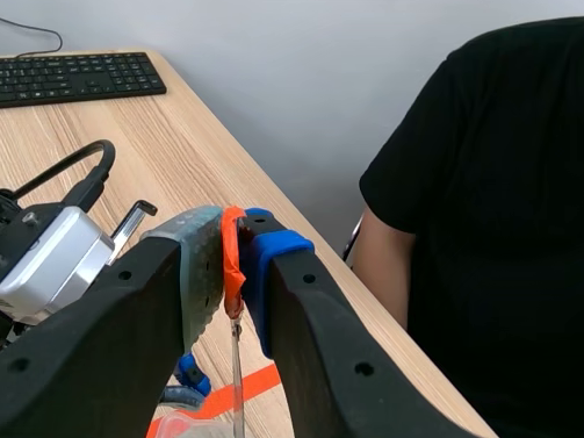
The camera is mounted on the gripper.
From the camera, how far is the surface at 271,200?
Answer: Roughly 60.5 centimeters.
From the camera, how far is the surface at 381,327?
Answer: Roughly 49.6 centimeters.
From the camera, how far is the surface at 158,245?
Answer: Roughly 9.7 centimeters.
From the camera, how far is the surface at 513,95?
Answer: Roughly 49.2 centimeters.
